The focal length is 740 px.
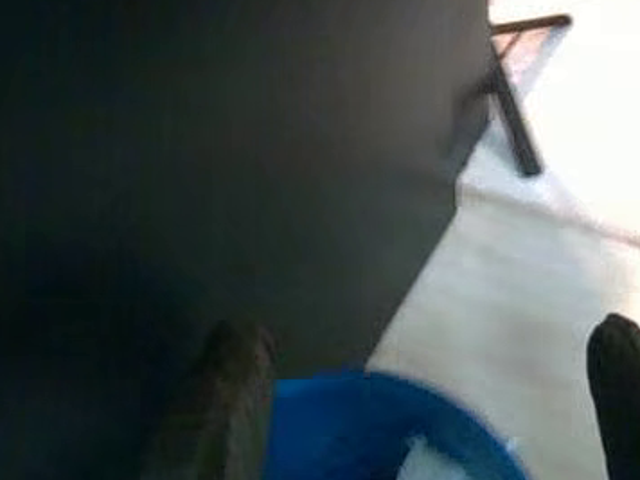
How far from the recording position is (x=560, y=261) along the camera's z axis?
2.892 feet

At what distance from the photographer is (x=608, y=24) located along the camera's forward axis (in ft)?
3.72

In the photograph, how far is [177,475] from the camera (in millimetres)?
73

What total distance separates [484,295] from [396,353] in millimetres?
129

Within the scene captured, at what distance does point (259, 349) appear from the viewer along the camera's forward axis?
0.10 m

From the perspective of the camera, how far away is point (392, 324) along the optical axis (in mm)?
860

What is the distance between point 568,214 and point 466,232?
0.13 m

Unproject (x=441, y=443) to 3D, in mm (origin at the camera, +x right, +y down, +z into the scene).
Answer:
(91, 152, 545)

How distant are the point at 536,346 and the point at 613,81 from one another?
1.536ft

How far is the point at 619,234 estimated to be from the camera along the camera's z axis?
889 mm

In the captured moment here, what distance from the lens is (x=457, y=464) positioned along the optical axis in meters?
0.55

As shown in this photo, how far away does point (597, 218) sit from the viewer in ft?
2.98

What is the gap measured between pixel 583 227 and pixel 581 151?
0.13 meters

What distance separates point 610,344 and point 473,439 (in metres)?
0.44

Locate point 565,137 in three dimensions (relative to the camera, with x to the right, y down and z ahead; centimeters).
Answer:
(34.3, -14.3, 100.3)

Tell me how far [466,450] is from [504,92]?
608mm

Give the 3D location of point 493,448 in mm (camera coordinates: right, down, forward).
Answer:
(119, 143, 496)

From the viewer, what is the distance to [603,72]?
1.07m
